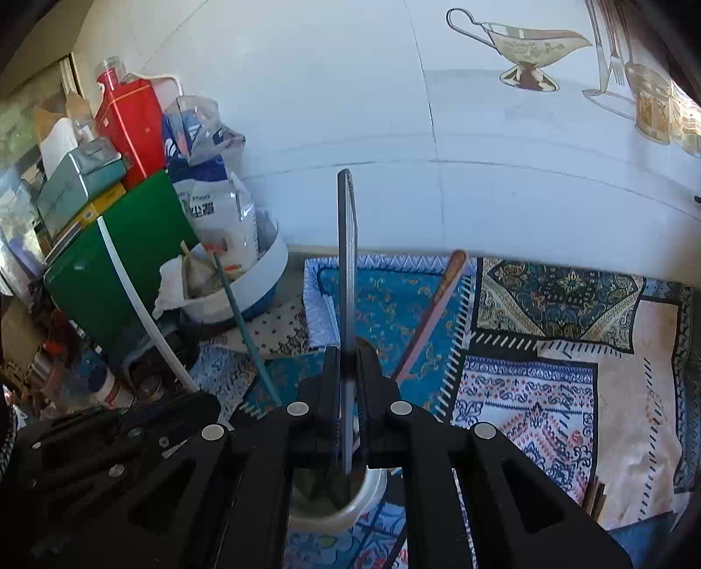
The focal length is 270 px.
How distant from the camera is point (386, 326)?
0.321 m

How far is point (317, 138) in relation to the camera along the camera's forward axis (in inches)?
10.76

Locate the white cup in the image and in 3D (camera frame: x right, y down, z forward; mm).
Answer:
(338, 514), at (-3, 131, 116)

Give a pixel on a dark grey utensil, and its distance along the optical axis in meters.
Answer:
(346, 263), 0.125 meters

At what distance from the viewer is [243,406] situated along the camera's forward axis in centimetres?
28.6

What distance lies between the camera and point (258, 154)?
12.63 inches

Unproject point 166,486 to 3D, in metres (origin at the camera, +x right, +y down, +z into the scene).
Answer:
(-0.043, 0.048, 0.042)

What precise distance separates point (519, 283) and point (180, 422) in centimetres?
33.3

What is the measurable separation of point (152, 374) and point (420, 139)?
0.427 metres

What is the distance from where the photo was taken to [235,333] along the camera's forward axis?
330mm

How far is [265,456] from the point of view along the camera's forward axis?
0.056 meters

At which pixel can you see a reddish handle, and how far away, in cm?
[432, 313], 11.9 cm

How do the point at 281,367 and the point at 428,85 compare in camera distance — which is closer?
the point at 428,85

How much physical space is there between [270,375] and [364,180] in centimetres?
25.7

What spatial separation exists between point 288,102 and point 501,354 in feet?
1.203

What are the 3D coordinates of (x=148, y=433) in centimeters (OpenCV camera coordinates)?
(-7.8, 5.8, 7.6)

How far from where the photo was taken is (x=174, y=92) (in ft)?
0.908

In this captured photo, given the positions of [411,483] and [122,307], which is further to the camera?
[122,307]

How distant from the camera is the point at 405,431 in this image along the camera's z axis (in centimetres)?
6.8

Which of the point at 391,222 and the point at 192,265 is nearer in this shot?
the point at 391,222
